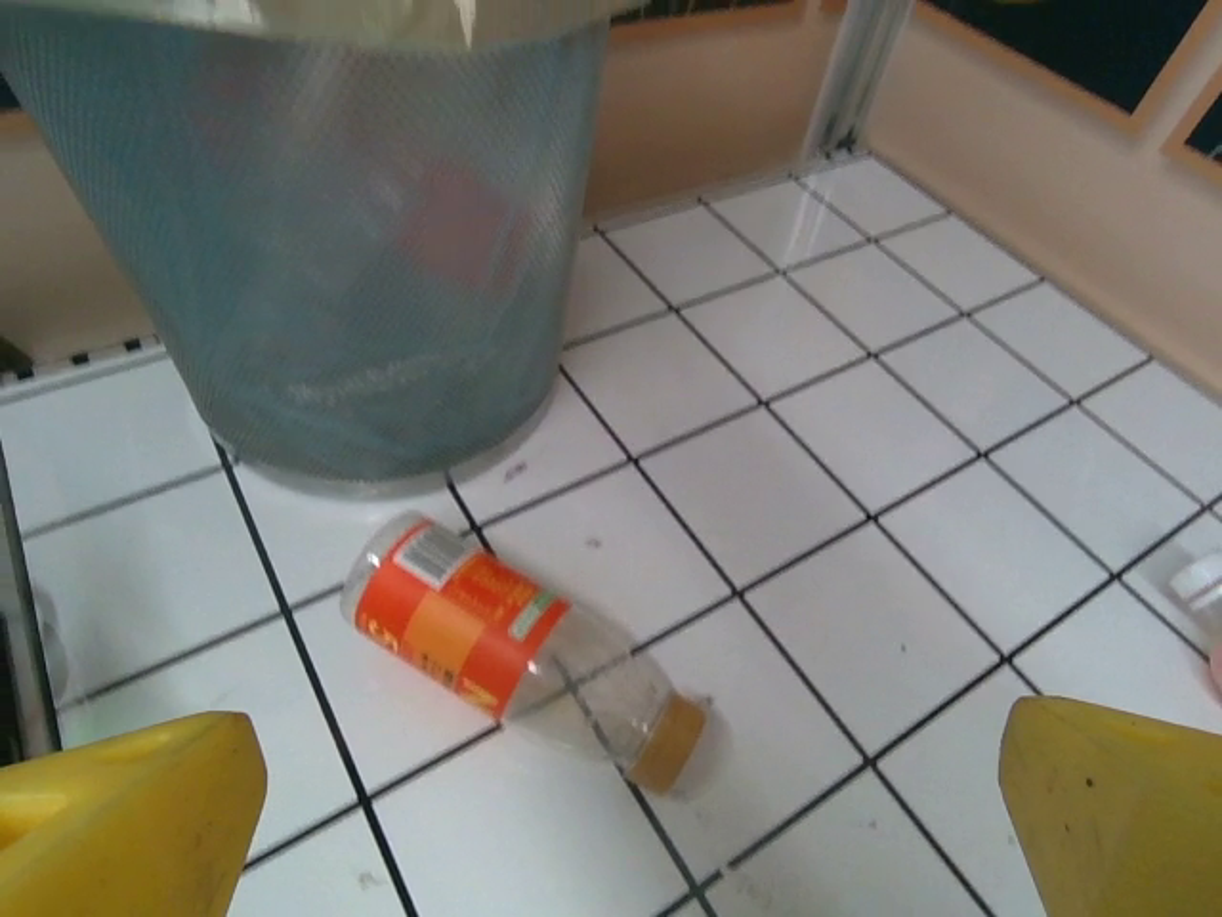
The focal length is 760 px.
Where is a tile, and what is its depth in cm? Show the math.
Pixel: (802, 575)
Edge pixels: (817, 556), (934, 708)
Apparent size = sqrt((934 - 817)**2 + (708 - 556)**2) = 192 px
Physical size ~ 9.3 cm
Depth = focal length * physical size / apparent size = 760 * 9.3 / 192 = 36.8 cm
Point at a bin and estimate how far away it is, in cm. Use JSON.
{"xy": [365, 249], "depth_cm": 27.5}
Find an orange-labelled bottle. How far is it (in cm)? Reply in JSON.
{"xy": [489, 627], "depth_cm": 30.2}
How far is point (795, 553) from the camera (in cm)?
41.1
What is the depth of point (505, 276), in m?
0.32
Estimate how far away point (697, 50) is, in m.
0.61
